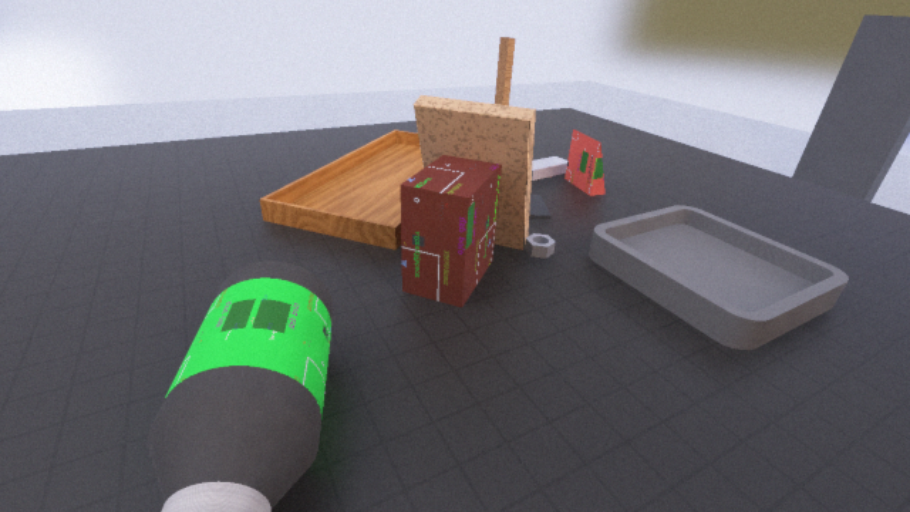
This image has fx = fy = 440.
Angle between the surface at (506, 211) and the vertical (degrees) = 19
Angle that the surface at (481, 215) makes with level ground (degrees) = 90
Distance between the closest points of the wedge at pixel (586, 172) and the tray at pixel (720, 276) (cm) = 8
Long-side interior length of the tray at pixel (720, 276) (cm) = 11
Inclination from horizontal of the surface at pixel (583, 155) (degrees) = 90
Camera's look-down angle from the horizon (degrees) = 30
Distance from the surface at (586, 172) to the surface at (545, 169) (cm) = 5
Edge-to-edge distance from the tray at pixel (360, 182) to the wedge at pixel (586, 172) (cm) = 10
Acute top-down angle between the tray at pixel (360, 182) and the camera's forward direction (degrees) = 18
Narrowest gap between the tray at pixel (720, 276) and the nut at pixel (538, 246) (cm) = 3
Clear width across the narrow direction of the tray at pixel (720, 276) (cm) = 10
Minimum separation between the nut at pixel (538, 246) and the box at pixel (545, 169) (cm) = 14
